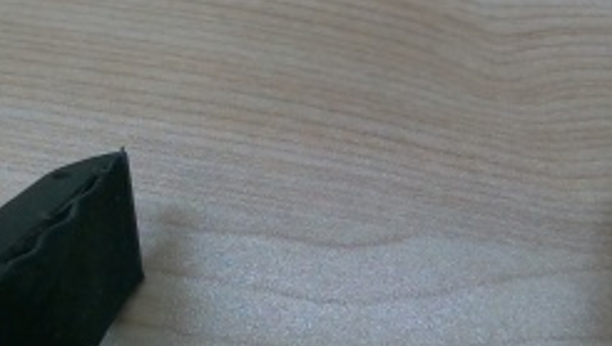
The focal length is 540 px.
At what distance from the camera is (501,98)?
0.354 ft

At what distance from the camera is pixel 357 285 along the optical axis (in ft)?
0.31

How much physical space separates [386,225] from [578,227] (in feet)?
0.12

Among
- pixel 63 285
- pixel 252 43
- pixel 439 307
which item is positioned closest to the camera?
pixel 63 285

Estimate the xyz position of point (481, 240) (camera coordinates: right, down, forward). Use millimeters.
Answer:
(32, 12, 97)

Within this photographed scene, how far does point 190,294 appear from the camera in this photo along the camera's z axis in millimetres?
98

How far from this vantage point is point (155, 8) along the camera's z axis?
0.12 m

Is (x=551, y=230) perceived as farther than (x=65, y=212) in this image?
Yes

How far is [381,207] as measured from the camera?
0.331 ft

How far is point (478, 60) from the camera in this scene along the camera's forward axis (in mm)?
112

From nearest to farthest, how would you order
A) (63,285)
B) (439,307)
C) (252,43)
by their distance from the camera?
(63,285) → (439,307) → (252,43)

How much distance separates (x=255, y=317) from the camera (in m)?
0.10

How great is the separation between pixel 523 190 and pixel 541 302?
0.02m

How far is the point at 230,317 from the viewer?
95 mm

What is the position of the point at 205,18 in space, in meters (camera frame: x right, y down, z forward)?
(-0.022, -0.035, 0.121)

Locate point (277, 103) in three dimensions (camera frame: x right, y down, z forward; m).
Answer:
(-0.006, -0.014, 0.111)

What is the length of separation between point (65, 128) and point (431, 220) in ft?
0.25

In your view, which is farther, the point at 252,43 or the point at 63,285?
the point at 252,43

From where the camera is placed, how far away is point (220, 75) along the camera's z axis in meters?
0.12

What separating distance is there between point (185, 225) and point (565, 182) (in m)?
0.07

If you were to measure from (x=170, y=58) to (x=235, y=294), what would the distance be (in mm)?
53

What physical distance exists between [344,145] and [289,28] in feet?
0.10

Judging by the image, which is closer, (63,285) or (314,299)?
(63,285)
